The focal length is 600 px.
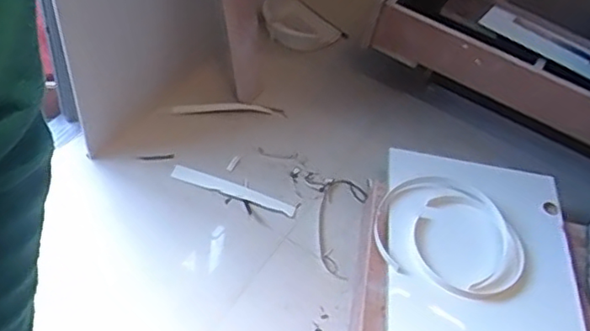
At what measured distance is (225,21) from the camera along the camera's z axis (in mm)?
1499

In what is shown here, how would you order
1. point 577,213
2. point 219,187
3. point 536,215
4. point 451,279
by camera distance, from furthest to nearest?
point 577,213 > point 219,187 > point 536,215 > point 451,279

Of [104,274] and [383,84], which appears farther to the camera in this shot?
[383,84]

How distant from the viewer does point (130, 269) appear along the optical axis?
1.300m

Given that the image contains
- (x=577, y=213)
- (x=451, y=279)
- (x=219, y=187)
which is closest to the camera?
(x=451, y=279)

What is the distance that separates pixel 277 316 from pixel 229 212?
0.966 ft

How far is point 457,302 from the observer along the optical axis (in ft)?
3.821

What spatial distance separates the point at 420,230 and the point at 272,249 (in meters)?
0.334

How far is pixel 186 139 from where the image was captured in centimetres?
154.8

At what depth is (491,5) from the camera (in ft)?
5.091

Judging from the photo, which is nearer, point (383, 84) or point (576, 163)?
point (576, 163)

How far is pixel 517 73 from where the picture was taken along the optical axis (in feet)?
4.539

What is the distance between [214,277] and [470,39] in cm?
78.9

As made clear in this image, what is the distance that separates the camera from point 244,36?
5.082ft

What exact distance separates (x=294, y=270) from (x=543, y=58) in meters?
0.724

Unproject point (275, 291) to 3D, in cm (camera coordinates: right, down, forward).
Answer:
(-4.3, 27.8, 130.5)

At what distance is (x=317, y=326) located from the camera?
4.044ft

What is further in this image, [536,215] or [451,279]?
[536,215]

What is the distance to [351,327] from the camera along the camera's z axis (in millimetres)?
1197

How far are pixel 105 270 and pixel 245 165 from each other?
43.4cm

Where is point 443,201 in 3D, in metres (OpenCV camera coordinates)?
(0.315, 0.078, 1.316)

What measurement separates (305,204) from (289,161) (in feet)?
0.447

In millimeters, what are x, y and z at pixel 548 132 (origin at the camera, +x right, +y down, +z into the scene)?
(591, -76, 1475)
